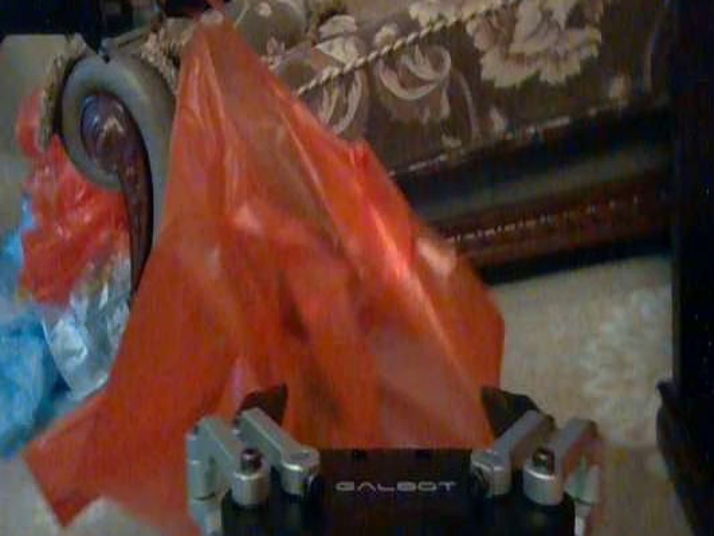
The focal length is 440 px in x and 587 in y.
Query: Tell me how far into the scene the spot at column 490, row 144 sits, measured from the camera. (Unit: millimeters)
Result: 742 millimeters
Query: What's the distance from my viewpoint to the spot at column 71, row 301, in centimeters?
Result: 115.6 centimeters
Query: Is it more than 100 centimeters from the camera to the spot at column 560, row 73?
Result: Nope
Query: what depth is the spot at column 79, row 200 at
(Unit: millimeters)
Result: 1226 millimeters
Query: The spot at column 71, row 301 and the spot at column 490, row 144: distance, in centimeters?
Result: 109.4 centimeters
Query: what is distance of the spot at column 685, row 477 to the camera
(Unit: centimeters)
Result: 49.4 centimeters
